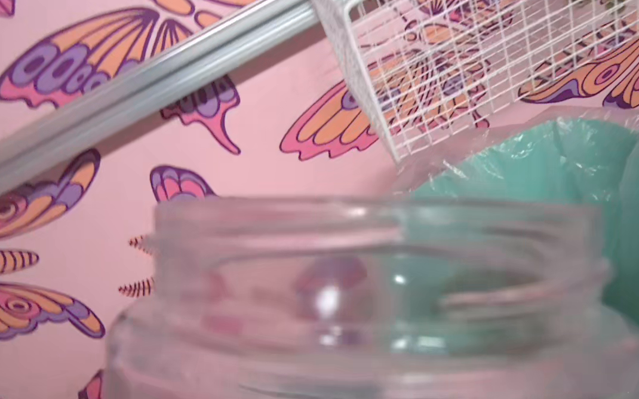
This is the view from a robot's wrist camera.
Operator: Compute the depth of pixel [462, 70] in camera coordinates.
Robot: 409 mm
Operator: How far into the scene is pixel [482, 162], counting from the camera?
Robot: 304 mm
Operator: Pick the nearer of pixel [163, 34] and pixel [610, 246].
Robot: pixel [610, 246]
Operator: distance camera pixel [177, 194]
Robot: 419 mm
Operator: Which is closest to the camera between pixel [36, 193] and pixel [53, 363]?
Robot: pixel [36, 193]
